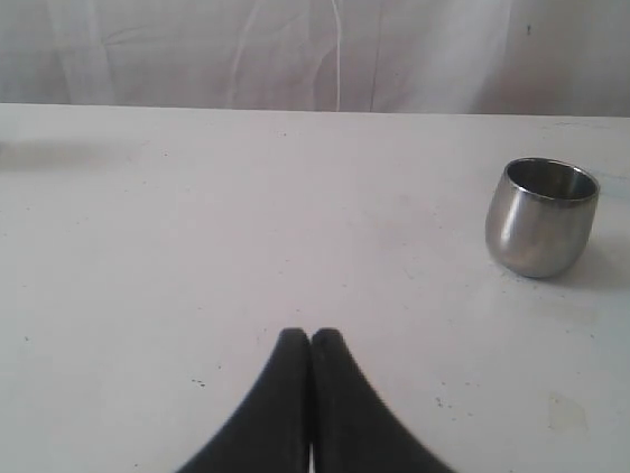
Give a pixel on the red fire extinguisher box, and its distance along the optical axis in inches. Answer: This photo doesn't show any red fire extinguisher box.
